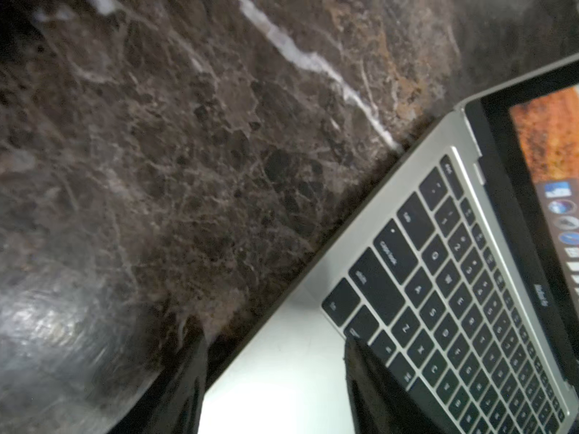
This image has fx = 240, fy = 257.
The range from the camera to the point at x=91, y=270 is 7.8 cm.
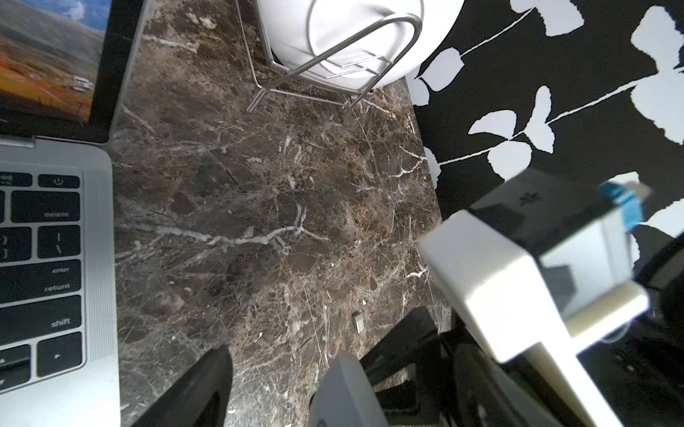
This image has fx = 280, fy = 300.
The range from the camera to the point at x=313, y=229 is 31.2 cm.
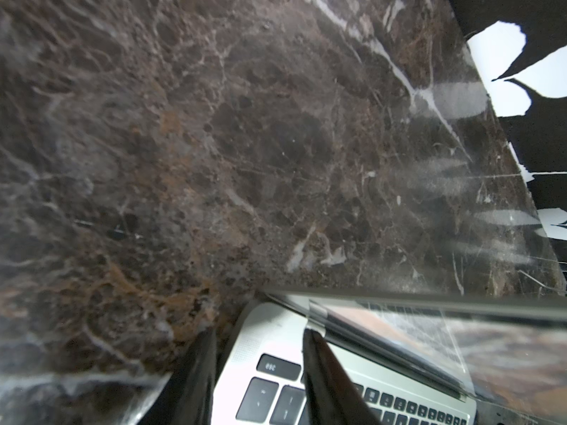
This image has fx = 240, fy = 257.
The range from the camera to the point at x=327, y=324 is 12.4 cm.
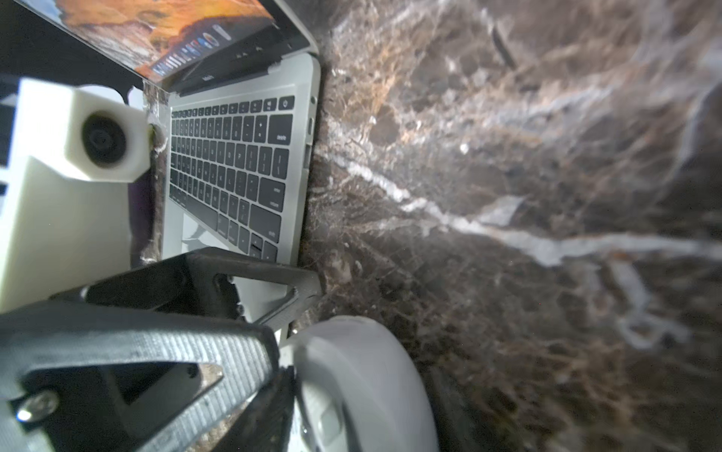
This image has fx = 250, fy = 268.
The range from the camera to the mouse at x=363, y=383 is 7.4 cm.
